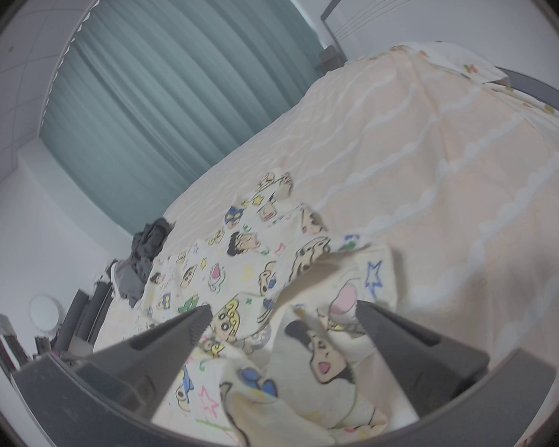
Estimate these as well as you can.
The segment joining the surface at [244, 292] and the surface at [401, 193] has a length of 8.4 inches.
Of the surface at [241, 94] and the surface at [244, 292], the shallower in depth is the surface at [244, 292].
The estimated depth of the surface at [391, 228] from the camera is 5.6 inches.
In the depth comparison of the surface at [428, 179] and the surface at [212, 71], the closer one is the surface at [428, 179].
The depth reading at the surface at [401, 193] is 6.1 inches.
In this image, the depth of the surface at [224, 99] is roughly 48.3 inches.
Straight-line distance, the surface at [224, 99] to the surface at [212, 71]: 10.5 inches.
